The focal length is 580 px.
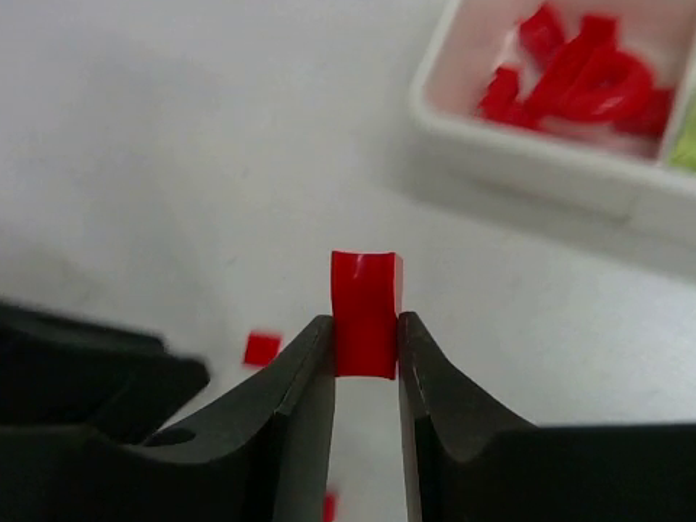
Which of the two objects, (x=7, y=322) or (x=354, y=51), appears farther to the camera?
(x=354, y=51)

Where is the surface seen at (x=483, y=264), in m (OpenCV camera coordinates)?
(0.058, 0.002, 0.243)

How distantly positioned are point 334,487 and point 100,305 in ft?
0.493

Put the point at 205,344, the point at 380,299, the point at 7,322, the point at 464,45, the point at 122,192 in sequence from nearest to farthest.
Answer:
the point at 380,299, the point at 7,322, the point at 464,45, the point at 205,344, the point at 122,192

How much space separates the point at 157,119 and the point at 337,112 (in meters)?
0.104

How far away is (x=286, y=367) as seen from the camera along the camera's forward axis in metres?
0.108

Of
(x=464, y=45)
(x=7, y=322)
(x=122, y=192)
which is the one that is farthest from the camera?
(x=122, y=192)

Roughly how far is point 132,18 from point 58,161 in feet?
0.311

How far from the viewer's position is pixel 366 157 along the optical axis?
0.894 feet

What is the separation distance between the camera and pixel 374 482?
235 millimetres

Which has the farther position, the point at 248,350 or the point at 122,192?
the point at 122,192

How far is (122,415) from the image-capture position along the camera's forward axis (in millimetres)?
211

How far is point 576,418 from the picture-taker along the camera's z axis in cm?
21.7

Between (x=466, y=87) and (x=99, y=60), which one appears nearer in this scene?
(x=466, y=87)

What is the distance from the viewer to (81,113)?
0.334m

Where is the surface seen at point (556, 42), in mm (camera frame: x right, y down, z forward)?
(91, -95, 243)

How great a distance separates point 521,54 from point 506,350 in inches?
5.29

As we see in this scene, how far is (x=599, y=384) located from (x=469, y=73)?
0.444 feet

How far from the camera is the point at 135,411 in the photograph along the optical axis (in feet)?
0.706

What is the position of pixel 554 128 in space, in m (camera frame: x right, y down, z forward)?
(0.085, -0.055, 0.230)

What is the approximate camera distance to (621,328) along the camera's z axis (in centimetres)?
22.0

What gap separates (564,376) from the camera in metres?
0.222

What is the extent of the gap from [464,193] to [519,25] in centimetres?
8.1
